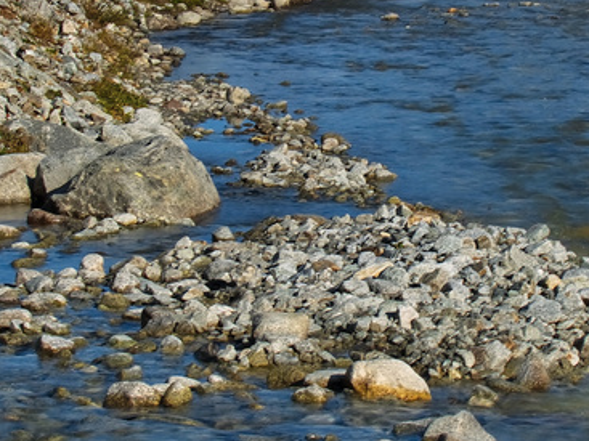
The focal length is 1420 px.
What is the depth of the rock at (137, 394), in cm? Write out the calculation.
Endpoints: (105, 394), (163, 394)
Real size ≈ 30.3 cm
Size in the image = 163 - 105 = 58 px
Distance from the camera = focal length × real size / size in the image = 1420 × 30.3 / 58 = 741.8 cm
